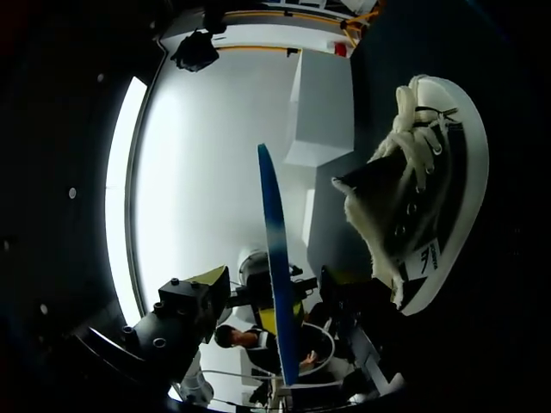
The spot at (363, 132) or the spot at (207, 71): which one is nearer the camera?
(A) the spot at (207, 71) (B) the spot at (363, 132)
B

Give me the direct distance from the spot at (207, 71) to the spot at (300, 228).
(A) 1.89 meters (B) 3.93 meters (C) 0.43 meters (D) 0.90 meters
A

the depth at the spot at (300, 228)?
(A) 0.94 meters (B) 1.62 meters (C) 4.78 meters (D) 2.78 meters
B

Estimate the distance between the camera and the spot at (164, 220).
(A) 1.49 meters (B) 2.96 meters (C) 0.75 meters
A

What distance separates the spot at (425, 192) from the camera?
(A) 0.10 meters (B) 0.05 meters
A

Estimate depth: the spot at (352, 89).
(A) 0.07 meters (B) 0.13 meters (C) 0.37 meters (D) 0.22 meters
C

